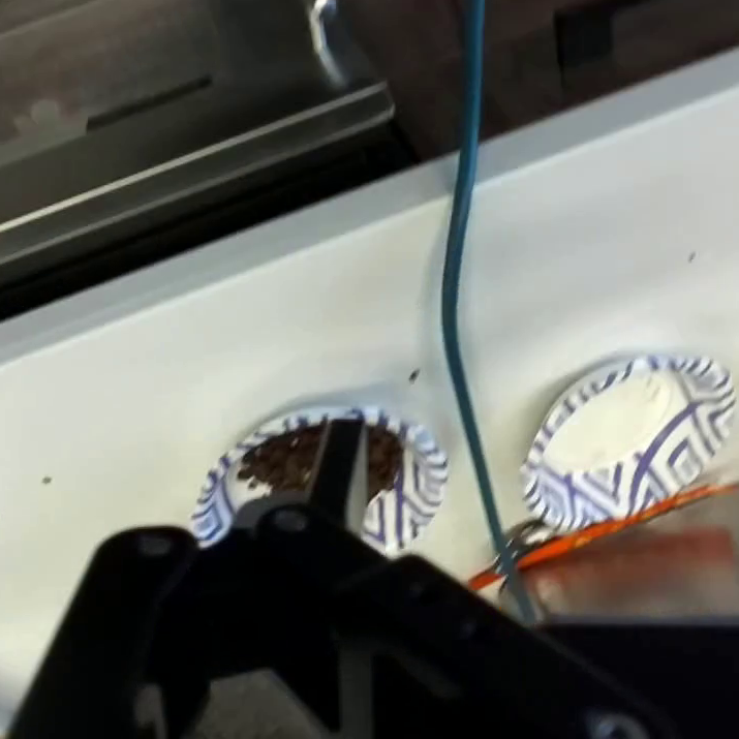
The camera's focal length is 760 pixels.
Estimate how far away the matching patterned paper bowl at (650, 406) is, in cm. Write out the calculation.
Actual size ≈ 14.6 cm
Opposite edges: (522, 470), (734, 405)
Size in the image = √((734 − 522)² + (470 − 405)²) = 222 px
Depth = focal length × actual size / size in the image = 760 × 14.6 / 222 = 50.0 cm
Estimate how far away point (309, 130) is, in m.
0.384
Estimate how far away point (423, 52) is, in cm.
52.8
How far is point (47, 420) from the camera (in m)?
0.387
